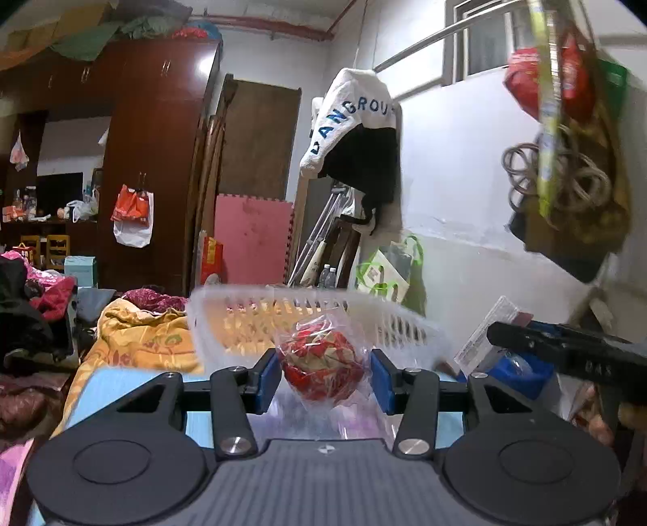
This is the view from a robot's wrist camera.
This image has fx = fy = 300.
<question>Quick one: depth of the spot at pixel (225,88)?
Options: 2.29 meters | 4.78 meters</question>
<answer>2.29 meters</answer>
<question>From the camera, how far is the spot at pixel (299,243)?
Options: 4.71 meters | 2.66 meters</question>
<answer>2.66 meters</answer>
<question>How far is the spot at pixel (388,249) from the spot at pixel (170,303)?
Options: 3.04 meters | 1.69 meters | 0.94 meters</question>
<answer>0.94 meters</answer>
